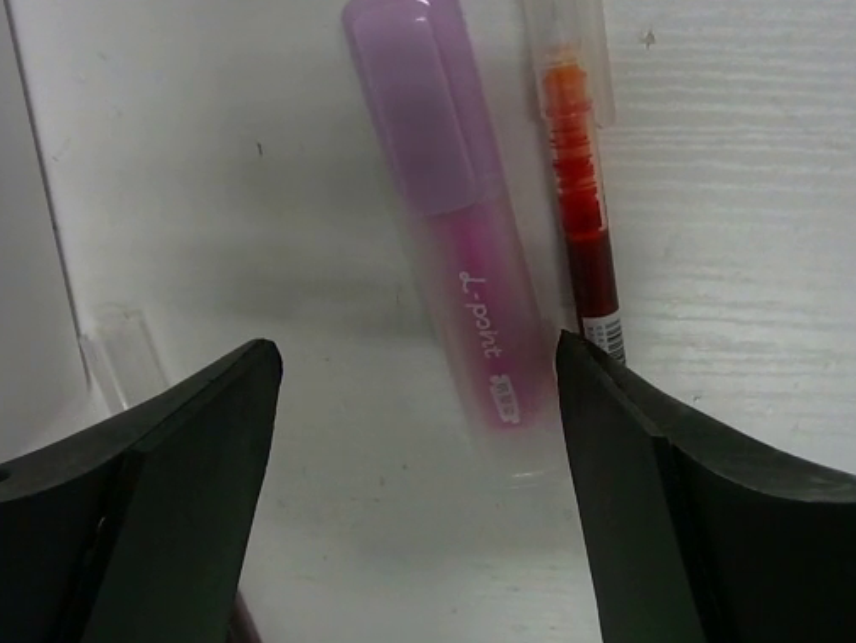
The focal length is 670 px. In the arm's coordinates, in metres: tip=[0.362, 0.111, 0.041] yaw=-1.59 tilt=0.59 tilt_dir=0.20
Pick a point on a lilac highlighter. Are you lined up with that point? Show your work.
Lilac highlighter: at (405, 26)
Spot straight below the gripper: (426, 327)
Offset right in the picture ≈ -0.002 m
Offset up in the picture ≈ 0.068 m
Picture right, in the arm's axes = (cos(yaw), sin(yaw)) = (cos(-1.59), sin(-1.59)) = (-0.019, -1.000)
Picture up, in the arm's axes = (-sin(yaw), cos(yaw)) = (1.000, -0.019)
Move = offset right × picture right + offset up × picture up = -0.002 × (-0.019, -1.000) + 0.068 × (1.000, -0.019) = (0.068, 0.001) m
New position = tip + move = (0.362, 0.111) + (0.068, 0.001) = (0.430, 0.112) m
Length of the move = √(0.068² + 0.001²) = 0.068 m
Lined up (within 0.02 m)? 0.068 ≥ 0.02, so no
